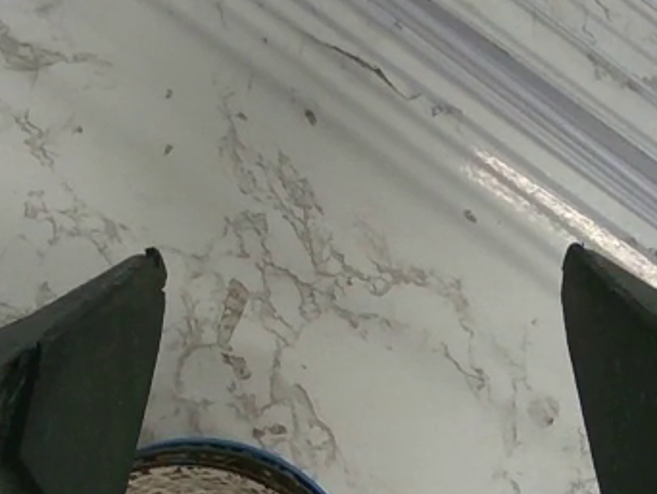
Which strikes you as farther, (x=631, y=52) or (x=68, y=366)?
(x=631, y=52)

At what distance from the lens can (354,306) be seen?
0.312 meters

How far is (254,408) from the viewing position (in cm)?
31.1

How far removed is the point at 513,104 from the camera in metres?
0.313

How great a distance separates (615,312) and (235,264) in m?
0.212

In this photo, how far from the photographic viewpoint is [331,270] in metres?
0.312

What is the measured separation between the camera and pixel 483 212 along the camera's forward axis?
0.313m

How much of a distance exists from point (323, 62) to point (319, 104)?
0.018m

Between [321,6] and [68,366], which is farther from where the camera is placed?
[321,6]

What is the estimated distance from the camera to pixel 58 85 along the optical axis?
310 mm

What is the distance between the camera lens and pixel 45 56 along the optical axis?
1.015 ft

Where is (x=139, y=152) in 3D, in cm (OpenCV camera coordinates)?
(-7.7, -3.9, 31.0)

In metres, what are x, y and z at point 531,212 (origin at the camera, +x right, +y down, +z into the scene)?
(0.085, -0.015, 0.313)

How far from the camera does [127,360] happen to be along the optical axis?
5.18 inches

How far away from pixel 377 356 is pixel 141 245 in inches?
4.17

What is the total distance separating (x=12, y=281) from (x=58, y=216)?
0.103 ft

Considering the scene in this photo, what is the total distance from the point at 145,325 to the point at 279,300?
0.172 meters

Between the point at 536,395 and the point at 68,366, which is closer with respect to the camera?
the point at 68,366

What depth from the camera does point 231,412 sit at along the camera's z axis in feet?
1.019

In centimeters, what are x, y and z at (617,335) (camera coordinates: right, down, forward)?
(4.5, 1.4, 11.5)

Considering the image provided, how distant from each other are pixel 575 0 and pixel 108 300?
10.44 inches
